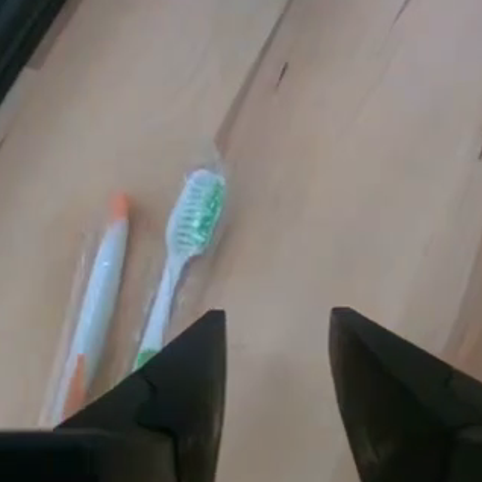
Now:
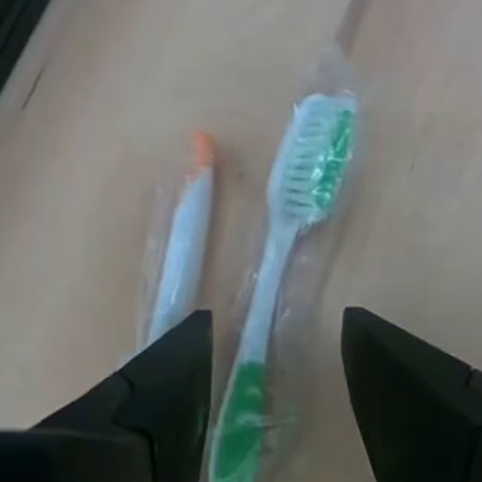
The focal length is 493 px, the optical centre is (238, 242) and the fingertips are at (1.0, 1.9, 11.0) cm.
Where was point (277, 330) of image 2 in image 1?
[170, 326]
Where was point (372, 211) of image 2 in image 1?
[234, 248]
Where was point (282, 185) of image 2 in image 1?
[175, 230]
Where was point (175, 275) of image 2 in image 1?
[97, 292]
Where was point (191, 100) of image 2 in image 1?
[112, 170]
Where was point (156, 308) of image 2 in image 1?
[84, 314]
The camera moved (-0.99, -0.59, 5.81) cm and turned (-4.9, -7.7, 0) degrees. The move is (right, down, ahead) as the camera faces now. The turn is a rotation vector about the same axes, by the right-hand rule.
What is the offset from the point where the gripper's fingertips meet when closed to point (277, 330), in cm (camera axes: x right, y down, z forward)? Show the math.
Match in image 1: (170, 326)
Lens distortion: small
Without the rotation = (170, 326) rotated by (4.9, 7.7, 0) degrees = (237, 282)
Parallax in y = 282 - 330 = -48 px
Pixels from centre = 282 - 242 = 40 px
Depth = (focal length · move down - pixels from centre · move ahead) / parallax = (493 · (-0.59) - 40 · 5.81) / (-48) = (-290.87 - 232.4) / (-48) = -523.27 / (-48) = 10.9 cm
Right of the camera = (x - centre x) · depth / focal length = (277 - 238) · 10.9 / 493 = 0.9 cm
Down from the camera = (y - centre y) · depth / focal length = (330 - 242) · 10.9 / 493 = 1.9 cm
Offset = (right, down, depth) - fingertips = (0.9, 1.9, 10.9) - (1.0, 1.9, 11.0) = (-0.1, 0.0, -0.1) cm
Is that point where the fingertips would close? yes
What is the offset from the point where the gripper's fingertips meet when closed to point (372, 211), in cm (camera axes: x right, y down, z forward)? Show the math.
Match in image 1: (234, 248)
Lens distortion: small
Without the rotation = (234, 248) rotated by (4.9, 7.7, 0) degrees = (301, 206)
Parallax in x = 301 - 372 = -71 px
Pixels from centre = 301 - 238 = 63 px
Depth = (focal length · move right - pixels from centre · move ahead) / parallax = (493 · (-0.99) - 63 · 5.81) / (-71) = (-488.07 - 366.03) / (-71) = -854.1 / (-71) = 12.0 cm
Right of the camera = (x - centre x) · depth / focal length = (372 - 238) · 12.0 / 493 = 3.3 cm
Down from the camera = (y - centre y) · depth / focal length = (211 - 242) · 12.0 / 493 = -0.8 cm
Offset = (right, down, depth) - fingertips = (3.3, -0.8, 12.0) - (1.0, 1.9, 11.0) = (2.3, -2.7, 1.0) cm
Is that point where the fingertips would close? no
